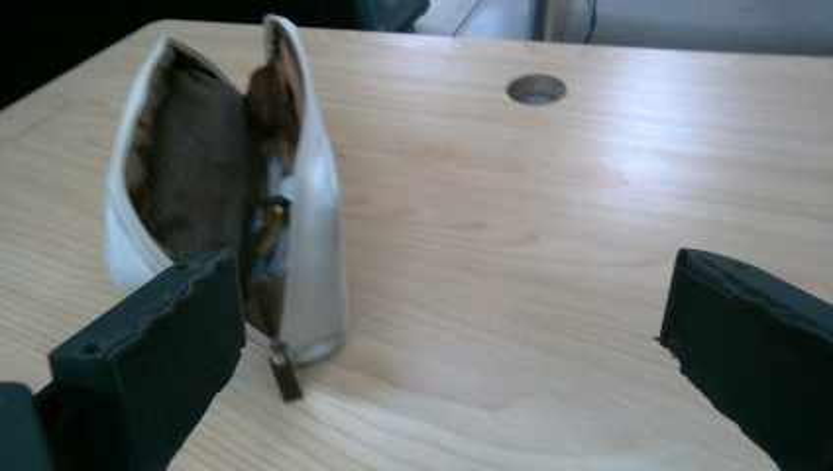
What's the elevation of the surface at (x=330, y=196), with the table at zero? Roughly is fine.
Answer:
about 9 cm
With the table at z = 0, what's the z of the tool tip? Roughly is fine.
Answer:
about 11 cm
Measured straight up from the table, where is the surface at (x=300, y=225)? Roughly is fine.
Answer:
about 9 cm
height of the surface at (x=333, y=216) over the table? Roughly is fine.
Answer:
about 9 cm
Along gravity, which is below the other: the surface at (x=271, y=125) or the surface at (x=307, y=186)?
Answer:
the surface at (x=271, y=125)
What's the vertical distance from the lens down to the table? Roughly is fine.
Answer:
about 20 cm
